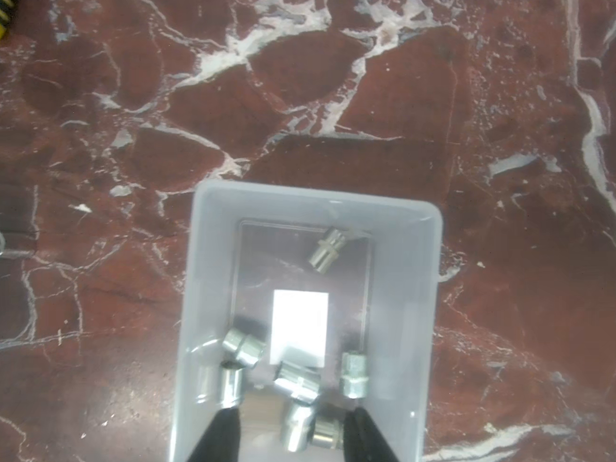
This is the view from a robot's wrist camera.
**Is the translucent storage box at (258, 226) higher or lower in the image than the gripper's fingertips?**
Higher.

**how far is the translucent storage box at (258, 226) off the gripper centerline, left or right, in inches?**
Left by 0.9 in.

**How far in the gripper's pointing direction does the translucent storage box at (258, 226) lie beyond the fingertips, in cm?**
12.9 cm.

